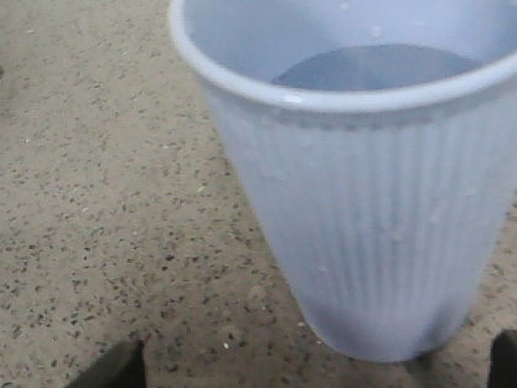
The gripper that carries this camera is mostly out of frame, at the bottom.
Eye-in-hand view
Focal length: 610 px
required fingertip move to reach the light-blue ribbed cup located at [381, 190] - 1.1 cm to the right, 3.5 cm up, 1.0 cm forward
